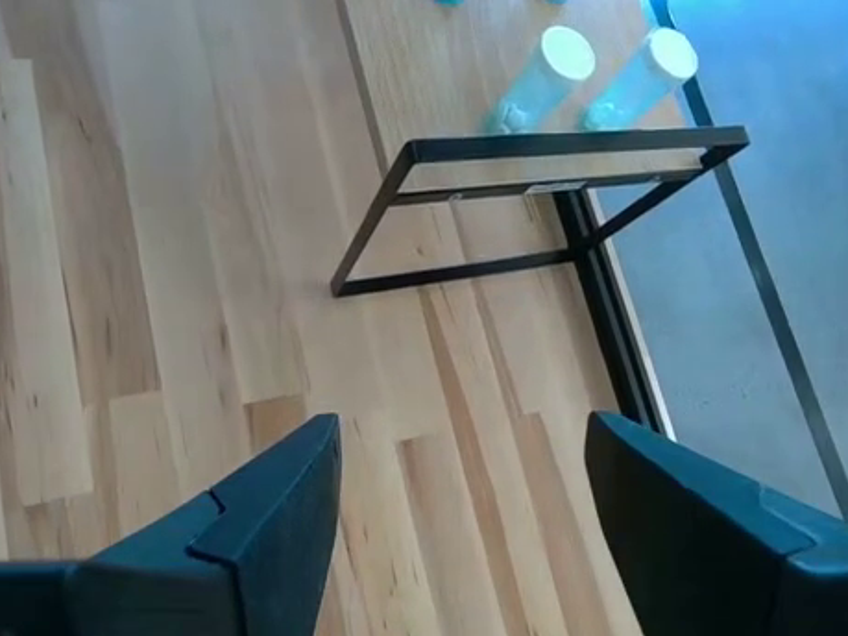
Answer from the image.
Question: Distance from the jaw tips to the bottle @ (660, 65) along the approach axis?
A: 10 cm B: 20 cm C: 5 cm
Answer: B

Question: The white cap @ (566, 52) — how far ahead of the fingertips along the approach axis?
A: 35 cm B: 18 cm
Answer: B

Question: How much should the hand move up or down, in its own frame, to line up with the bottle @ (660, 65)?
A: 7 cm up B: 7 cm down
Answer: A

Question: Lateral offset, tool tip to the white cap @ (566, 52)?
A: 5 cm to the right B: 5 cm to the left
Answer: A

